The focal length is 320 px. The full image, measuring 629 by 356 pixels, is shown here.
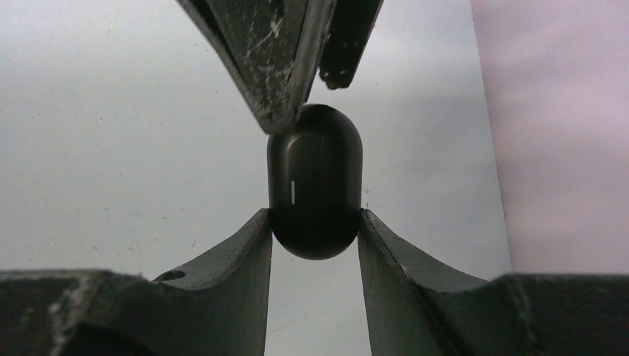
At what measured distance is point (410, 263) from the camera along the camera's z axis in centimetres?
8.4

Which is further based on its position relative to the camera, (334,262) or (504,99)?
(504,99)

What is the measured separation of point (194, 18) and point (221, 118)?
26.5 centimetres

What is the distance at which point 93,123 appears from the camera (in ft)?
0.965

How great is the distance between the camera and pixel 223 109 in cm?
34.3

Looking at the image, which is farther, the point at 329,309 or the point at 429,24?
the point at 429,24

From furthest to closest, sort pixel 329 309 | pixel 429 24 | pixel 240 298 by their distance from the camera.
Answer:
1. pixel 429 24
2. pixel 329 309
3. pixel 240 298

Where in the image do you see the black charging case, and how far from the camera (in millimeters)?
(315,178), 124 millimeters

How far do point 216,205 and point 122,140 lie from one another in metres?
0.108

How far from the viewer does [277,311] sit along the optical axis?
0.347 metres

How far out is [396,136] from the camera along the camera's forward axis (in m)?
0.433

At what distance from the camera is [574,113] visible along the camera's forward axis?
41.1 cm

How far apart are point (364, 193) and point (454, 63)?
0.264 metres

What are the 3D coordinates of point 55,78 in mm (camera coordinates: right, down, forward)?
(-237, -91, 285)

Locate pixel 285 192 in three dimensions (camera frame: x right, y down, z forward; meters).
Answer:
(-0.012, 0.005, 0.126)

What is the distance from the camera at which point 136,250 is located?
29.9 centimetres

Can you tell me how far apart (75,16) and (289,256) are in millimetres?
315

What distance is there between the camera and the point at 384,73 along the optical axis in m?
0.435
